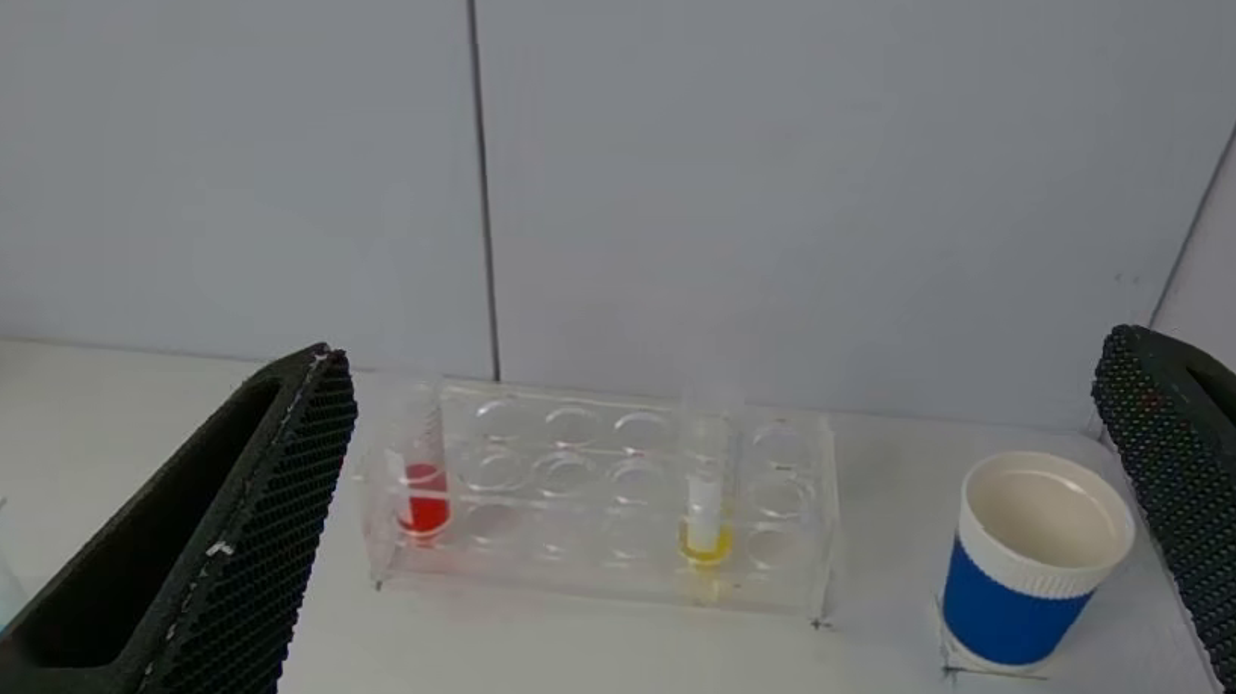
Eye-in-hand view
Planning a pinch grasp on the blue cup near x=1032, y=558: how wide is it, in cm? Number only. 6.7
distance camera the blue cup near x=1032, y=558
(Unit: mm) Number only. 428
